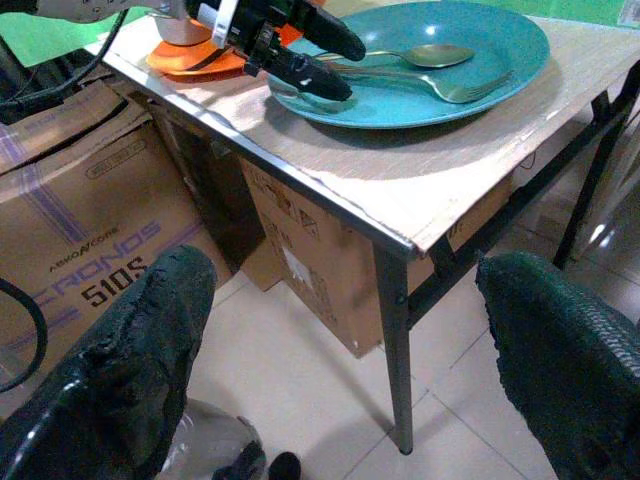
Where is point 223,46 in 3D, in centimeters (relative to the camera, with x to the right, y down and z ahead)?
(-6.8, -14.0, 29.5)

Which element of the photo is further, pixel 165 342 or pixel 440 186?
pixel 440 186

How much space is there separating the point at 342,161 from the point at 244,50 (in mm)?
108

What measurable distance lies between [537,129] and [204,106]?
30.7 cm

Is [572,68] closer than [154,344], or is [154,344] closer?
[154,344]

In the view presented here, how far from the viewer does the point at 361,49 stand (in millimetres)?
332

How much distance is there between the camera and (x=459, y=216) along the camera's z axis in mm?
253

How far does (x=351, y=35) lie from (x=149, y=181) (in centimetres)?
62.1

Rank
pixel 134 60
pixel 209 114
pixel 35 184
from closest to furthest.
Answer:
pixel 209 114
pixel 134 60
pixel 35 184

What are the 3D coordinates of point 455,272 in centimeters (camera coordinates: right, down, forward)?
(16.4, 4.1, 47.9)

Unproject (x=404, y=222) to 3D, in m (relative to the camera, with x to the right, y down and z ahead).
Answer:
(0.053, -0.009, 0.246)

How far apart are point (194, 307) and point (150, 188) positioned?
2.679 ft

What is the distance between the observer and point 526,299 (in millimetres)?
78

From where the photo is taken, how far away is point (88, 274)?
0.842 m

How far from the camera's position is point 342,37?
0.321 metres

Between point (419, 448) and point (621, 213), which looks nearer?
point (419, 448)

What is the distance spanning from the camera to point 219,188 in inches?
40.18

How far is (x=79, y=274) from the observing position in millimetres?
831

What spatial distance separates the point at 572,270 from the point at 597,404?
3.319 feet

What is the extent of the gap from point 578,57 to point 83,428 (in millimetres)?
430

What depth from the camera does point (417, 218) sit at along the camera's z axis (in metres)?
0.247

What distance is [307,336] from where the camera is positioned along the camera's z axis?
92.2 centimetres

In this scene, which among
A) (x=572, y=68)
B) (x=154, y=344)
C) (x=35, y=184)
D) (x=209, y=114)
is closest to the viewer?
(x=154, y=344)
